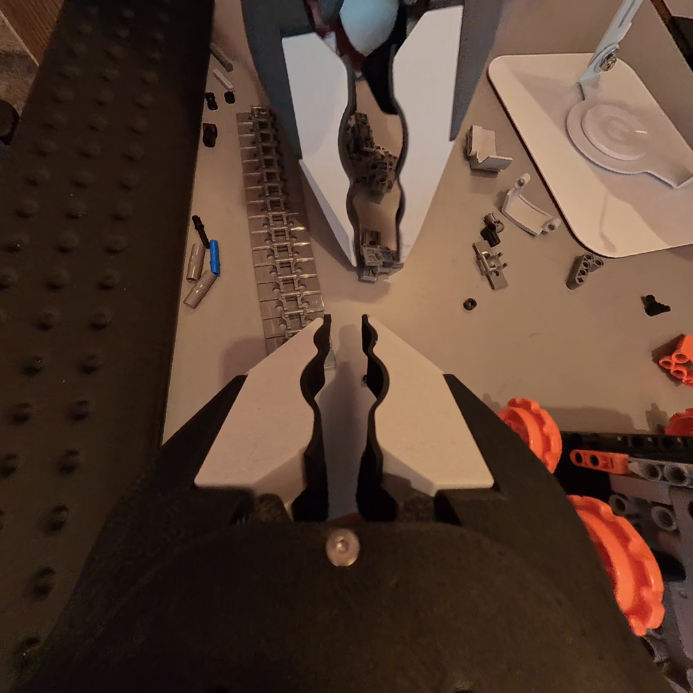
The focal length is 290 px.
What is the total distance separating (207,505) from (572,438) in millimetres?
165

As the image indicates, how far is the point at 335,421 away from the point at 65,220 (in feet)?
0.601

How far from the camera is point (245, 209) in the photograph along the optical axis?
0.198 m

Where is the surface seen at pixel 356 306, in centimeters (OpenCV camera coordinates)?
(0.6, -2.5, 18.7)

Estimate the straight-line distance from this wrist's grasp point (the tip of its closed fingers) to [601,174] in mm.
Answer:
268

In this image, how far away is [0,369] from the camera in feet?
0.436

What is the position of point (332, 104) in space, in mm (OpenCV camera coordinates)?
(-6, -104, 125)

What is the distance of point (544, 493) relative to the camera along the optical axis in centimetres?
6.2

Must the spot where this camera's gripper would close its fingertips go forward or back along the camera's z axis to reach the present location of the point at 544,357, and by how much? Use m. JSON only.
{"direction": "forward", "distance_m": 0.040}

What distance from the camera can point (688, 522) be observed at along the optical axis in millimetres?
98

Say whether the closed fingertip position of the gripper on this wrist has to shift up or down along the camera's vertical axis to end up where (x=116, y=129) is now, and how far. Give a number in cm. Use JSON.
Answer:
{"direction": "up", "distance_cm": 11.8}

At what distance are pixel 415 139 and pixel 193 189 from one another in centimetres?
15.1

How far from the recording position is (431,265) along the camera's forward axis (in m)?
0.203

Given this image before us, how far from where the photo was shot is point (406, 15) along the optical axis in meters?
0.116

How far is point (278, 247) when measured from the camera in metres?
0.192

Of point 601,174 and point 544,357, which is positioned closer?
point 544,357

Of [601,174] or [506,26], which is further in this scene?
[506,26]

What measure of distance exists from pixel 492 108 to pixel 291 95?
0.232 m

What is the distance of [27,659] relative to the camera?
105 millimetres

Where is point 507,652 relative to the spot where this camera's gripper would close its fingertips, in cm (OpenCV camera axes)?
(2.1, 5.6, -11.3)

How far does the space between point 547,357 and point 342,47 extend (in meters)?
0.208

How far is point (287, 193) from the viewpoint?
205mm

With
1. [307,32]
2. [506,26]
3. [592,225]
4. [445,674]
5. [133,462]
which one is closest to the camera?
[445,674]

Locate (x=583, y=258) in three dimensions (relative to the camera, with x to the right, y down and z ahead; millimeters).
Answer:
(173, -64, 212)

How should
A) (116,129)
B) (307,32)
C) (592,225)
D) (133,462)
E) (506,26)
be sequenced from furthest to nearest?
(506,26), (592,225), (116,129), (133,462), (307,32)

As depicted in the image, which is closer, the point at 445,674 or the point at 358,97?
the point at 445,674

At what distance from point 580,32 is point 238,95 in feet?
1.234
